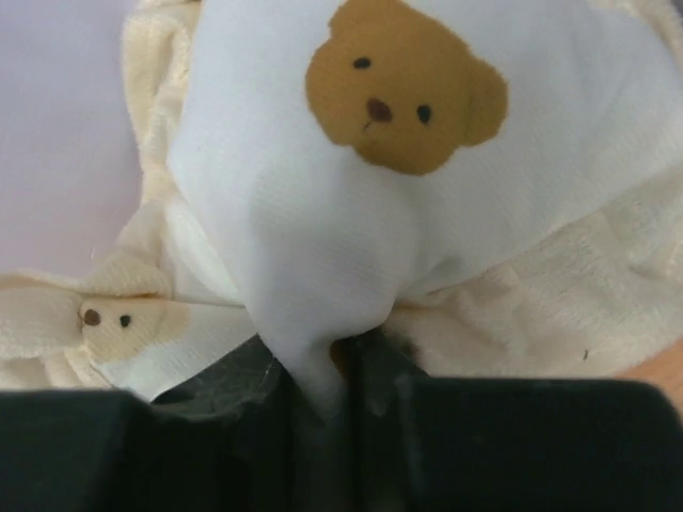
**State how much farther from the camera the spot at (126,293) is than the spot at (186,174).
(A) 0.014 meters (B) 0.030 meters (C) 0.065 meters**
B

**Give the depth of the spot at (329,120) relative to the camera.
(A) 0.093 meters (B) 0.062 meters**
A

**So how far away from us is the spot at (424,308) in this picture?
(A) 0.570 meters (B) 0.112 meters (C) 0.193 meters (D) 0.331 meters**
B

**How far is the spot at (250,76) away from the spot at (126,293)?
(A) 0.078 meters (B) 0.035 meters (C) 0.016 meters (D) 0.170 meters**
A

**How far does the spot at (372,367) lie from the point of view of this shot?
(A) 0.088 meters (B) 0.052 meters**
A

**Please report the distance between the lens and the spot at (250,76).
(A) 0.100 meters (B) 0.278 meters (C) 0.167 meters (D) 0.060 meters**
A

